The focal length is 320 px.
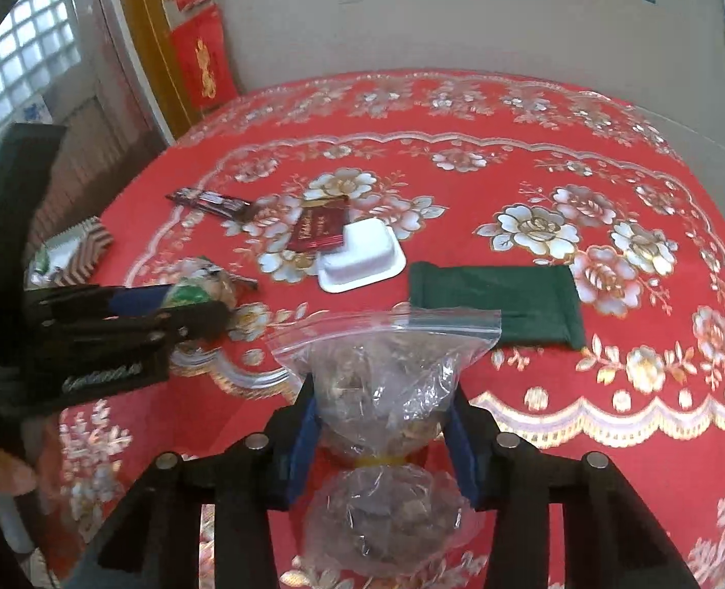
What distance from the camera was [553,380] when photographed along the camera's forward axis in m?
0.13

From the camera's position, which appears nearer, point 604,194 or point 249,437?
point 249,437

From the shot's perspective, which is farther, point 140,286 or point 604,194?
point 140,286

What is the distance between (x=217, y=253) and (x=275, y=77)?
557 millimetres

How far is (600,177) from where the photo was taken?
0.22 metres

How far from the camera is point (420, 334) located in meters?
0.12

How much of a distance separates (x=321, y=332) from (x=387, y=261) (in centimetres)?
7.0

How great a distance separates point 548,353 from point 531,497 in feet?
0.35

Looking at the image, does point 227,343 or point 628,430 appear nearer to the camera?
point 628,430

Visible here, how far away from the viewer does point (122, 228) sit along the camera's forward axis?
0.31 m

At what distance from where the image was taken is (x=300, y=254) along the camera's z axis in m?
0.21

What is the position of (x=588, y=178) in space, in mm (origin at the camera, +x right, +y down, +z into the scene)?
(203, -108, 218)

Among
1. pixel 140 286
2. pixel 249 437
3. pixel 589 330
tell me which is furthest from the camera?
pixel 140 286

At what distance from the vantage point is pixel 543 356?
0.14m

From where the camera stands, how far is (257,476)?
6.7cm

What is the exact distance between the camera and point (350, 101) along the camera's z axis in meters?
0.39

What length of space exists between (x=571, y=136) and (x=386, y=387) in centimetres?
35.4

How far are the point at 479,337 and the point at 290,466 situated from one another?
0.09 m

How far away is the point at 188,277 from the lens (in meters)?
0.18

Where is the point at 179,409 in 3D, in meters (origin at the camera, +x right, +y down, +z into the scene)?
(-0.109, 0.067, 0.155)

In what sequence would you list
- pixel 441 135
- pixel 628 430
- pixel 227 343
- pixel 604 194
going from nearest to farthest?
1. pixel 628 430
2. pixel 227 343
3. pixel 604 194
4. pixel 441 135

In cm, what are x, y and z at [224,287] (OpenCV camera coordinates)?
(-8.2, -0.5, 17.5)

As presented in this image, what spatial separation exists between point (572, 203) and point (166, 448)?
32.8cm
